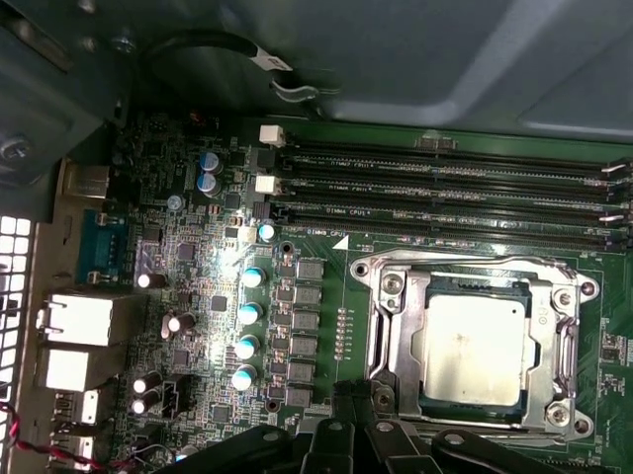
From where the picture was taken, the closed cpu cover seen at 396,341 is about 158mm away.
From where the picture was taken, point 205,204 is about 170mm away.
From where the picture was taken, point 506,30 is about 105mm away.
From where the picture was taken, point 597,421 is about 159mm away.
From where the picture was taken, point 225,142 is about 172mm away.
From where the picture was taken, point 244,64 is about 133mm away.
